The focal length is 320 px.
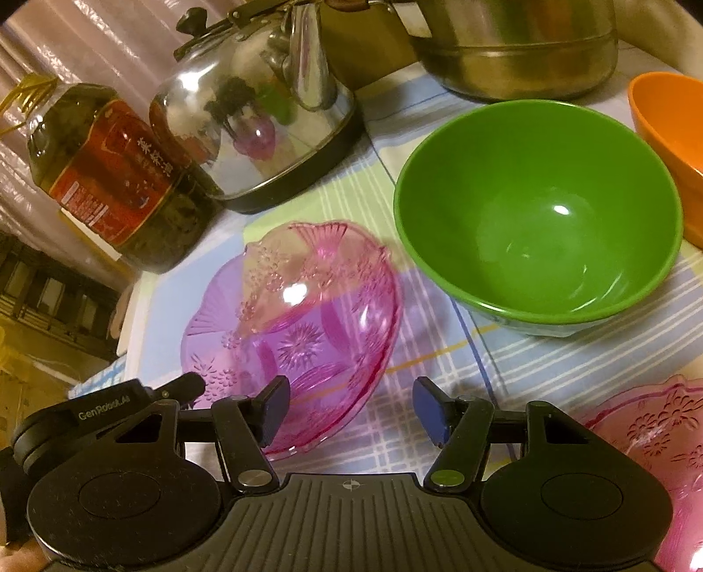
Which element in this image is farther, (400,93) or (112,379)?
(112,379)

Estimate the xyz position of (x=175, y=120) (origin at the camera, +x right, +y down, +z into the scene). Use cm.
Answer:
(-18.3, -19.2, 27.4)

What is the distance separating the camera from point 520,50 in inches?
7.85

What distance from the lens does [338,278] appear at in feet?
0.775

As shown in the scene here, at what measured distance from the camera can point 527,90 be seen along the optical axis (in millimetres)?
235

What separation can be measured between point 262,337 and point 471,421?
0.719 ft

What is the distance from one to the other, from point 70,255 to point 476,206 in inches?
87.50

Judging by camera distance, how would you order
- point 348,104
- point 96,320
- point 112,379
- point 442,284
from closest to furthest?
point 442,284
point 348,104
point 112,379
point 96,320

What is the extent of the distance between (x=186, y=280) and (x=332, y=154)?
0.773ft

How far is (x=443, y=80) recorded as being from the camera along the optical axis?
29.7 centimetres

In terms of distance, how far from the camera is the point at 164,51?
0.858 m

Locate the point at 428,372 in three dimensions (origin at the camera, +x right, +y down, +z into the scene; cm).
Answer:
(5.0, 4.4, 19.9)

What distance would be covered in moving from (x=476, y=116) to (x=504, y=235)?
79 millimetres

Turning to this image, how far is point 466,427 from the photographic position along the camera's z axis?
7.6 cm

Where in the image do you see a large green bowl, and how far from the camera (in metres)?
(541, 211), 0.187 metres

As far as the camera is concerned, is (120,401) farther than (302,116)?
No

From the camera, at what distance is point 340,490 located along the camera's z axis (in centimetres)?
5.4

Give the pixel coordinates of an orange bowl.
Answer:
[668,132]

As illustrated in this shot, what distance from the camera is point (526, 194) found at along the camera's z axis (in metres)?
0.189
